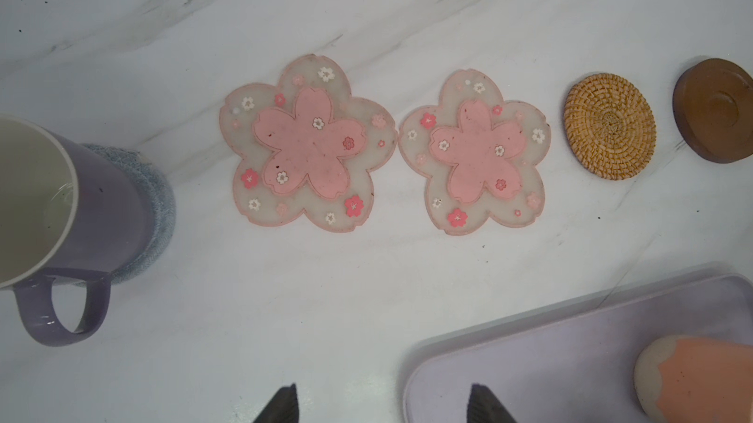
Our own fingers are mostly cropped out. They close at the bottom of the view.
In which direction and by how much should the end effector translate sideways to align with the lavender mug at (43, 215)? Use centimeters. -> 25.4 cm left.
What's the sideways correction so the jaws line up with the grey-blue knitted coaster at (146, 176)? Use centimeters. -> 19.5 cm left.
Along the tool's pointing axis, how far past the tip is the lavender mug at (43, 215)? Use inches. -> Approximately 5.9 in.
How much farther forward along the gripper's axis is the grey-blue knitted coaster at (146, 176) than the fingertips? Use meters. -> Approximately 0.186 m.
